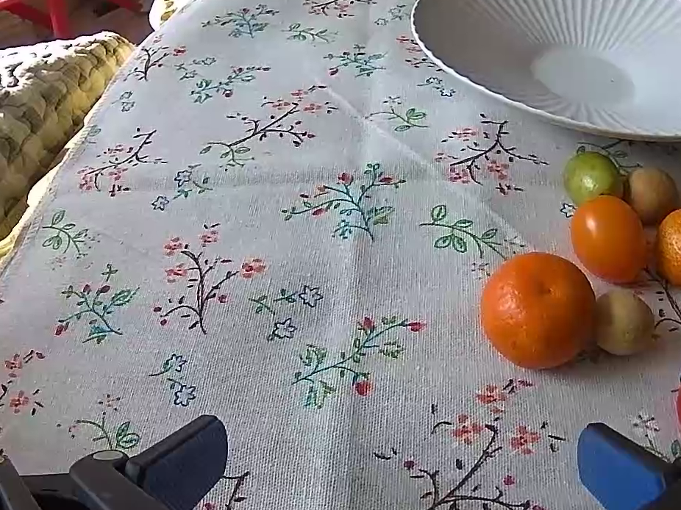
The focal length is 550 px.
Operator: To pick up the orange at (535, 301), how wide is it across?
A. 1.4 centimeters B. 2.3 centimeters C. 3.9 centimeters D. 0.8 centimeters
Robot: C.
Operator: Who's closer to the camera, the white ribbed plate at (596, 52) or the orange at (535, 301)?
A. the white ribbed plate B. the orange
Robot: B.
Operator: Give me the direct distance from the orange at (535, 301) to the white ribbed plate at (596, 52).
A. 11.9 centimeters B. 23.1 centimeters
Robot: B.
